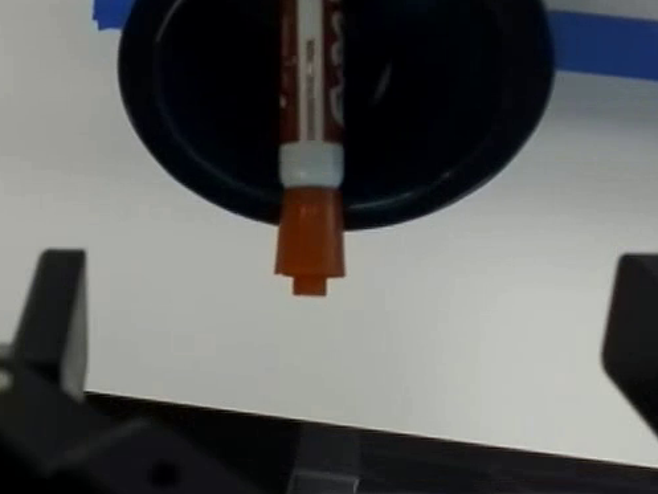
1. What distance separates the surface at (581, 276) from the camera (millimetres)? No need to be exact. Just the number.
418
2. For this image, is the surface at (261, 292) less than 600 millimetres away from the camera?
Yes
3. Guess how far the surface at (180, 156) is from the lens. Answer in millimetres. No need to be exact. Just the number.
262
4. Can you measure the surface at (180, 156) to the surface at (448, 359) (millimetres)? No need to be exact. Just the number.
233
